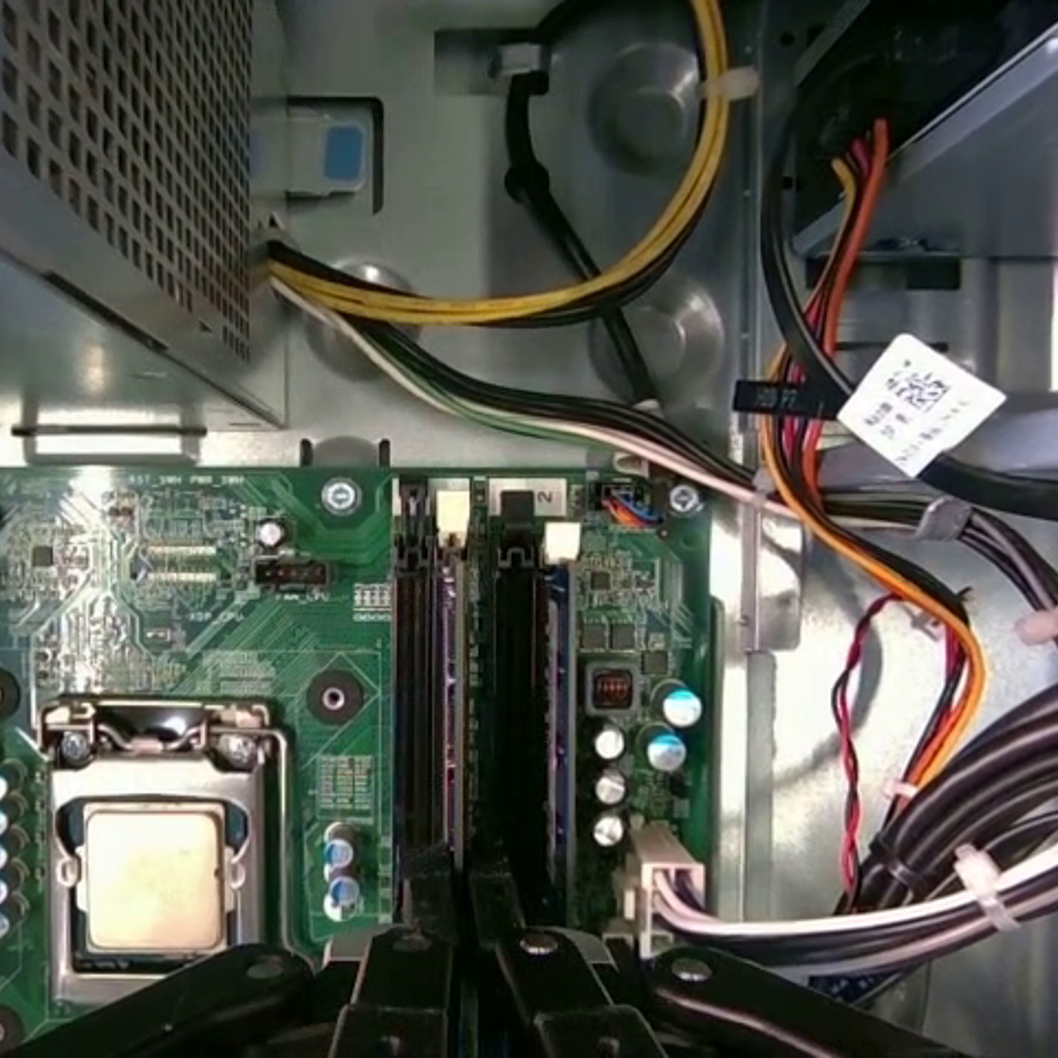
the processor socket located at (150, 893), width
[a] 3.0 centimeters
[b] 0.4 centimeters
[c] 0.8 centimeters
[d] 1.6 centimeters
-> a
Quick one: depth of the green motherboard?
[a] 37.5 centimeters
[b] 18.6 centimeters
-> b
